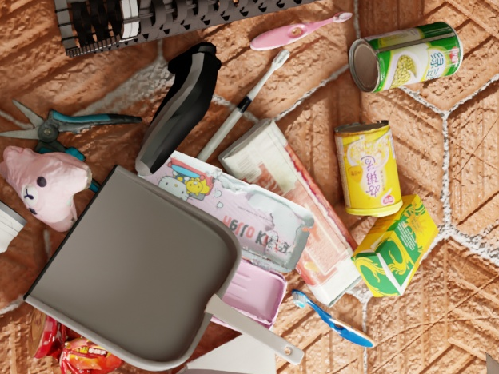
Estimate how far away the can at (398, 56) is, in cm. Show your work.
Edges: (349, 69), (462, 45)
True span ≈ 13.8 cm
Span in pixels = √((462 - 349)² + (69 - 45)²) = 116 px
Focal length ≈ 730 px
Distance from the camera = focal length · true span / span in pixels = 730 · 13.8 / 116 = 86.8 cm
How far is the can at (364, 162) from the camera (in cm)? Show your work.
Edges: (361, 123), (375, 217)
True span ≈ 11.1 cm
Span in pixels = √((375 - 361)² + (217 - 123)²) = 95 px
Distance from the camera = focal length · true span / span in pixels = 730 · 11.1 / 95 = 85.3 cm
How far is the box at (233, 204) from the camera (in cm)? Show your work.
Edges: (143, 177), (304, 249)
True span ≈ 19.0 cm
Span in pixels = √((304 - 143)² + (249 - 177)²) = 176 px
Distance from the camera = focal length · true span / span in pixels = 730 · 19.0 / 176 = 78.8 cm
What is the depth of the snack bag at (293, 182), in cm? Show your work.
Edges: (242, 135), (350, 288)
True span ≈ 21.8 cm
Span in pixels = √((350 - 242)² + (288 - 135)²) = 187 px
Distance from the camera = focal length · true span / span in pixels = 730 · 21.8 / 187 = 85.1 cm
